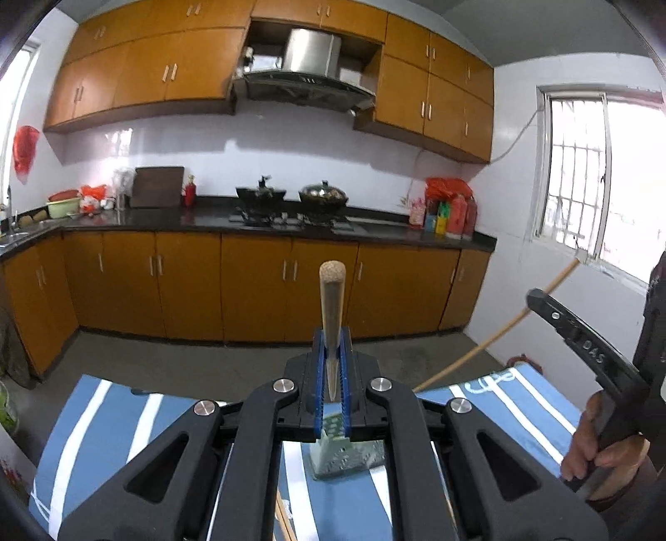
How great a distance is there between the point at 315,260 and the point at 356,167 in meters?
0.902

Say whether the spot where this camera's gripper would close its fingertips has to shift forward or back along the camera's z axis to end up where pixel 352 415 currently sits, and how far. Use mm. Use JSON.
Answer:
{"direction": "back", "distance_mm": 65}

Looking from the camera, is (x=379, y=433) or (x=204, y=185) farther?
(x=204, y=185)

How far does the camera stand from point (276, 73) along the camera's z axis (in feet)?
3.578

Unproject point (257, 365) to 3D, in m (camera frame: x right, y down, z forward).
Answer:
(-0.429, 0.552, 1.377)

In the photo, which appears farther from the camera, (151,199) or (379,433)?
(151,199)

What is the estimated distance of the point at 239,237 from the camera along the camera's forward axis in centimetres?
125.8

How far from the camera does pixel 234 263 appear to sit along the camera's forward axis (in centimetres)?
129.7

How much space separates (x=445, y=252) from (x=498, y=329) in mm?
789

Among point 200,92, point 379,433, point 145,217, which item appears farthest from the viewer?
point 145,217

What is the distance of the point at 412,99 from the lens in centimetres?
141.6

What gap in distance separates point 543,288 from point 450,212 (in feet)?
3.118

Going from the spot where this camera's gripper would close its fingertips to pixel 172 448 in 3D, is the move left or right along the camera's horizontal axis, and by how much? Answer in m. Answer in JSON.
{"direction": "left", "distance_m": 0.041}

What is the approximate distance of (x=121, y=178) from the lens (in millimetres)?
1283

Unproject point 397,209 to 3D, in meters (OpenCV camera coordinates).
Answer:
(0.550, -0.510, 2.068)

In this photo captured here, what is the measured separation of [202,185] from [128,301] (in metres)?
0.939

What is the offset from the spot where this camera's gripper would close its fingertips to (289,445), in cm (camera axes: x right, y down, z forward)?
(-7.0, 25.7, 22.3)

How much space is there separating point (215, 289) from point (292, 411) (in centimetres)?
140.0

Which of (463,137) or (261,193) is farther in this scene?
(463,137)

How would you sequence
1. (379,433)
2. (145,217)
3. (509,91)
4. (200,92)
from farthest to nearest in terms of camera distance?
(509,91), (145,217), (200,92), (379,433)

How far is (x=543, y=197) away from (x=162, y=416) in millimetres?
2276

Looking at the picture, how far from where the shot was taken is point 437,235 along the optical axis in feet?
6.087

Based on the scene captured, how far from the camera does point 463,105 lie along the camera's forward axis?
59.50 inches

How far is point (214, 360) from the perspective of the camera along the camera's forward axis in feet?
4.366

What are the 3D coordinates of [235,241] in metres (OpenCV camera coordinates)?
(-0.498, -0.149, 1.258)

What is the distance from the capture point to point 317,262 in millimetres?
1425

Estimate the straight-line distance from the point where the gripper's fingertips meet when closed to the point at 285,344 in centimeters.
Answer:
158.3
